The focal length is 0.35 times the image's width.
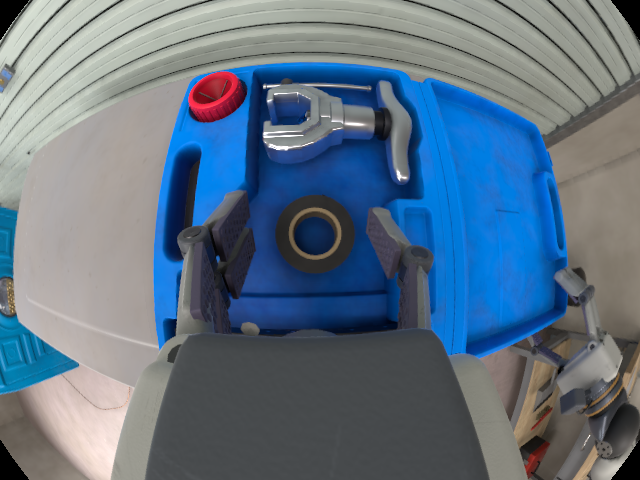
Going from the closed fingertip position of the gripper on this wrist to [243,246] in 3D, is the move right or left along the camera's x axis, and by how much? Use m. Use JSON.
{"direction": "left", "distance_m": 0.038}

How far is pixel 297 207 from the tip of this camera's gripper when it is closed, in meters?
0.05

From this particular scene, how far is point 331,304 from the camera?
0.18 m

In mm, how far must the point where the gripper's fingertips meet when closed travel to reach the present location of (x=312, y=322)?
86

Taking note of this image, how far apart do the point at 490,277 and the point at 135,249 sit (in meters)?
0.38

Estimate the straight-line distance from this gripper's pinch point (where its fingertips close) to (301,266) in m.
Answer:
0.05

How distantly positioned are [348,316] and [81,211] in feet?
1.22

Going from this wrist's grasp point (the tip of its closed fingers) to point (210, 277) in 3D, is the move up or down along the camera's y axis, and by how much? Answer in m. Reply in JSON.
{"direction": "down", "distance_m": 0.019}

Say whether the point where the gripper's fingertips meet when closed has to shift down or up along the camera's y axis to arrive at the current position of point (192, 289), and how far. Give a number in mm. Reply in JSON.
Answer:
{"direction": "down", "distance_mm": 20}

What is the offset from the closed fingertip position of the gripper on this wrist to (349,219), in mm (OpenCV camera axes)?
(29, -12, 45)

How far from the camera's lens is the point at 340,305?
0.595 ft

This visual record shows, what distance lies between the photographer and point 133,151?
0.668 feet

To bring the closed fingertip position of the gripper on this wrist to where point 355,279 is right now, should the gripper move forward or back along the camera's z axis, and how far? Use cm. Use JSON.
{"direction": "forward", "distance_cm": 5.8}

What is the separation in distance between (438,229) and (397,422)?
7.10 inches

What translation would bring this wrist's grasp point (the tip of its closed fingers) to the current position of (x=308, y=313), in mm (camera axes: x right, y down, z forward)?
(-3, 65, 47)

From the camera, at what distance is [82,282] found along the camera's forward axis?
178 mm

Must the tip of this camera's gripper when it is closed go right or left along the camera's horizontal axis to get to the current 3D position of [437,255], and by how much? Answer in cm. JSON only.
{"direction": "right", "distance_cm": 10.1}

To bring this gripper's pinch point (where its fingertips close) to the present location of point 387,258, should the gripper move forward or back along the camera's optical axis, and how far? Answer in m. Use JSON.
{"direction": "back", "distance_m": 0.022}

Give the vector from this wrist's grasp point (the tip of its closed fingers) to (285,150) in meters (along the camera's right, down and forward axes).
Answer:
(-0.021, -0.067, 0.038)

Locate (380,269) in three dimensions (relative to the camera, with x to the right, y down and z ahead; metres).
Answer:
(0.053, 0.026, 0.193)
